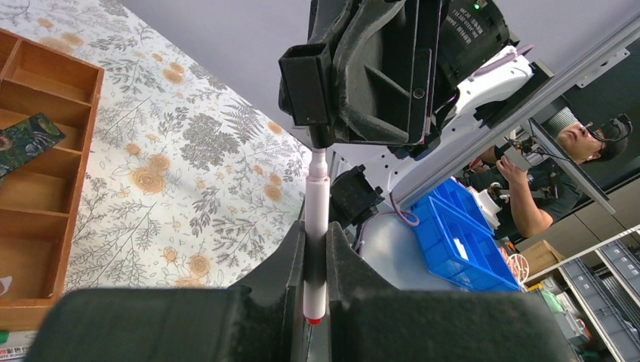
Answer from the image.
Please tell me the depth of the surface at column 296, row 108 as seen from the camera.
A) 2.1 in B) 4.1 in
B)
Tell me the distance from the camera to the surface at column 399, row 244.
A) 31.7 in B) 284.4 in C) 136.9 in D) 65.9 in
A)
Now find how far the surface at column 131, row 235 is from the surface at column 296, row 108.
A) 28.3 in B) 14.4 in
B)
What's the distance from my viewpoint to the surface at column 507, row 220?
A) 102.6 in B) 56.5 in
B)
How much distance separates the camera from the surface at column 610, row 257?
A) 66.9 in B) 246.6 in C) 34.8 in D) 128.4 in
D)
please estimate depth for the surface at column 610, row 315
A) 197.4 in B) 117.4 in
B)
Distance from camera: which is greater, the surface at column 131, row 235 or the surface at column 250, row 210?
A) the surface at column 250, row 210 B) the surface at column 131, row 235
A)
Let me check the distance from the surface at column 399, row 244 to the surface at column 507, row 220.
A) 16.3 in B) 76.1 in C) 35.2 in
C)
